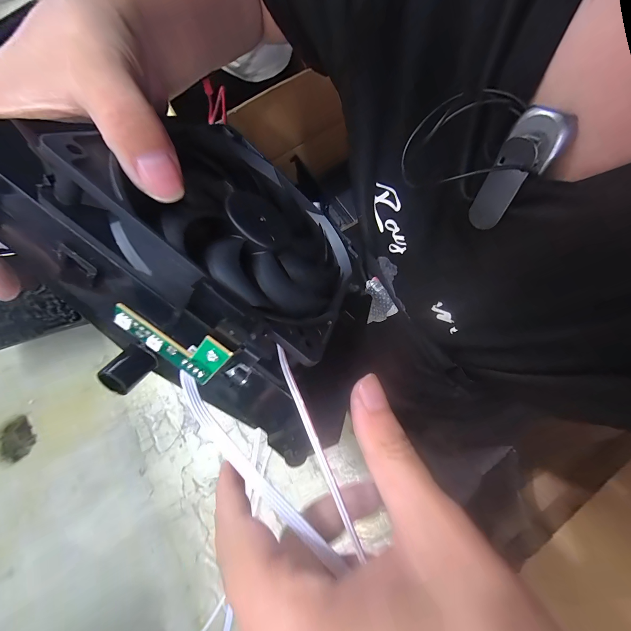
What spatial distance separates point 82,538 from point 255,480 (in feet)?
0.967

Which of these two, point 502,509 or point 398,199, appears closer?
point 398,199

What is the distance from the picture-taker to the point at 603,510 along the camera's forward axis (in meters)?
0.330

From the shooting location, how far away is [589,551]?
306mm

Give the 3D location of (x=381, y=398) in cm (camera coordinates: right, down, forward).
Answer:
(2.9, 3.6, 12.4)

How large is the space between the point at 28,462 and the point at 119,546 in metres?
0.133

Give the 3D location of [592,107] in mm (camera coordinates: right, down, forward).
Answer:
(122, -92, 125)

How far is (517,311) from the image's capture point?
0.181 meters

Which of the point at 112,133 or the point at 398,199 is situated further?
the point at 398,199

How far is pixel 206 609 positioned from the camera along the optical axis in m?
0.252

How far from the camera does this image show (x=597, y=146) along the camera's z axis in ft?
0.417

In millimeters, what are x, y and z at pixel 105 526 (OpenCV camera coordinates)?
(-205, 206, 278)

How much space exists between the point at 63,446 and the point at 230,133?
0.352 metres

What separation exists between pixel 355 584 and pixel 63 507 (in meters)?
0.350

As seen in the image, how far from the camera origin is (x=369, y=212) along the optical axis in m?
0.276

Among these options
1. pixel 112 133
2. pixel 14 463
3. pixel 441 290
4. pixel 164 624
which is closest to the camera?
pixel 112 133

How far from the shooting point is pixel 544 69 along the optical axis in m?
0.136

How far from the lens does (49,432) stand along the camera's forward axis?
0.306m

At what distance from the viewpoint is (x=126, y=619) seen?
0.253 m

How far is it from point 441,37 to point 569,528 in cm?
49.8

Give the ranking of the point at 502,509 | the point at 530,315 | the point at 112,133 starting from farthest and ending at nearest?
the point at 502,509, the point at 530,315, the point at 112,133

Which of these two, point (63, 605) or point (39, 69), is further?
point (63, 605)
